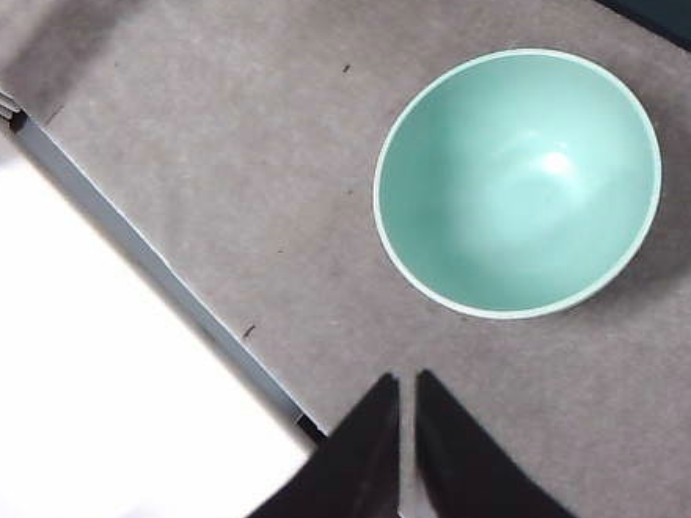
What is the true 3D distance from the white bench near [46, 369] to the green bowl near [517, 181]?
around 28.6 centimetres
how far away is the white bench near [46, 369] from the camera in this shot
around 42.5 centimetres
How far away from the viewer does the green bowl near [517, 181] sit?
around 33.8 centimetres
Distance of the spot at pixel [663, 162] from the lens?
around 31.9 centimetres
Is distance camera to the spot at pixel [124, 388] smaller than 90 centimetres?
yes
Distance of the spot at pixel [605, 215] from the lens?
around 30.3 centimetres
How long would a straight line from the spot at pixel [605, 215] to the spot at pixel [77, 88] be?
around 35.5 centimetres
